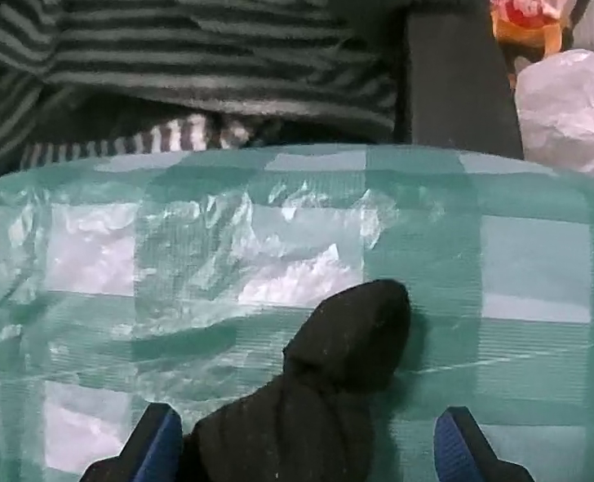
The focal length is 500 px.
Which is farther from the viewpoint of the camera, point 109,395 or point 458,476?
point 109,395

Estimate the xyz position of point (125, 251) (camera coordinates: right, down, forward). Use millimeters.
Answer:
(-55, 3, 154)

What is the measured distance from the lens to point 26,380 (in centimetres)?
15.2

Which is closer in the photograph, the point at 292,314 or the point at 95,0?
the point at 292,314

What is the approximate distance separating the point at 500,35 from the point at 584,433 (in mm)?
580

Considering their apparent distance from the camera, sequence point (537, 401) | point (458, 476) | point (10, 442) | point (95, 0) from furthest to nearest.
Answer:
point (95, 0)
point (10, 442)
point (537, 401)
point (458, 476)

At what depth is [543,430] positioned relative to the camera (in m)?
0.13

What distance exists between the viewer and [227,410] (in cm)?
11.5

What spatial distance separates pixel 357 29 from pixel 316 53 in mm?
49

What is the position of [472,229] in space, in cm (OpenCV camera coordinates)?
(5.1, -0.4, 14.1)

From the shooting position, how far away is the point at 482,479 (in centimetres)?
8.1

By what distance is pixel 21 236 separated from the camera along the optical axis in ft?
0.53

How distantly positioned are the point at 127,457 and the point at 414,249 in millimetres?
95

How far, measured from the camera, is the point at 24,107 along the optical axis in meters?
0.39

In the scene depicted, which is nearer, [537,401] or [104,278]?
[537,401]

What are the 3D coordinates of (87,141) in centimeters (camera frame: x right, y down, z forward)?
(-18.1, -8.9, 40.7)

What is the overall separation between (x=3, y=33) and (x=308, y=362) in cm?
36.4

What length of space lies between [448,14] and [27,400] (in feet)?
0.87

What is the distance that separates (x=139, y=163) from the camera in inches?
7.38

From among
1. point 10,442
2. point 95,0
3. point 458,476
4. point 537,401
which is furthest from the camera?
point 95,0

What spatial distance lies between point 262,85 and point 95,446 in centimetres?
28.0

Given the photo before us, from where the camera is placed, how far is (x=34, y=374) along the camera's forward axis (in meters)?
0.15

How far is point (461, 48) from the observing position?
0.23 m
